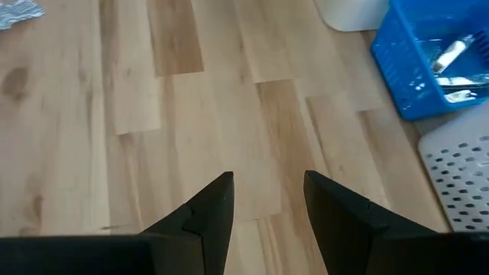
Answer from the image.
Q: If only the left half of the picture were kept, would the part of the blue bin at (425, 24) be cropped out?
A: yes
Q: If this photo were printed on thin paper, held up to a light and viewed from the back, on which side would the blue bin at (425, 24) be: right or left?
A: left
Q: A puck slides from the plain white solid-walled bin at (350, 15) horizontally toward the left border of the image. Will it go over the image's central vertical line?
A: yes
